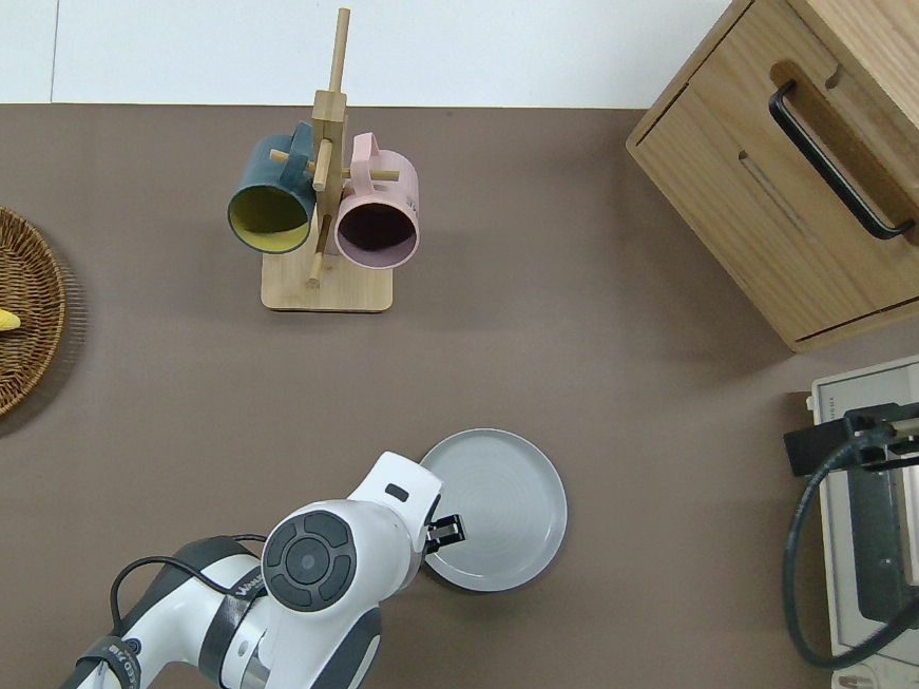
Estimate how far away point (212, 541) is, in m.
0.602
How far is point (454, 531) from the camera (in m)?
0.731
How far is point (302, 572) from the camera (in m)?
0.508
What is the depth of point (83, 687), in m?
0.480
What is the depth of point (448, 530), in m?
0.733
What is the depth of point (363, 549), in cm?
51.9
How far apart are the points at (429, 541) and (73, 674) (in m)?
0.355
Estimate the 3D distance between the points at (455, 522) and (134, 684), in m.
0.344
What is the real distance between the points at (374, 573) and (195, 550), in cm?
15.4
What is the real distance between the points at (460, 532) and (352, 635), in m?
0.225
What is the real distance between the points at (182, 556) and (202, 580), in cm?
2.8
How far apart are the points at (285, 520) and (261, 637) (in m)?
0.095
